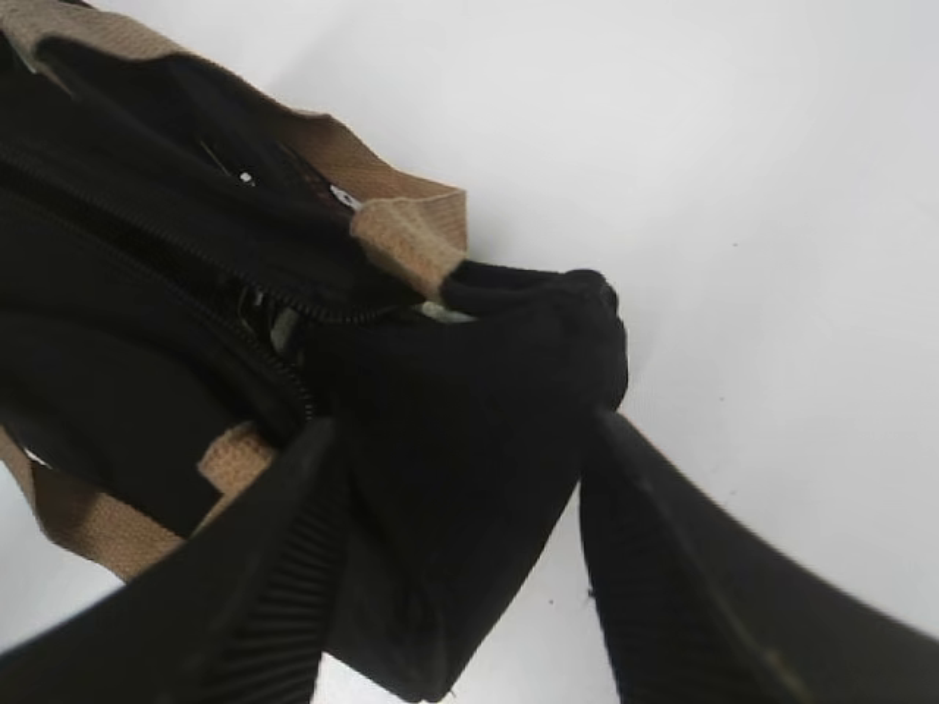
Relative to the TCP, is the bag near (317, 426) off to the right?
no

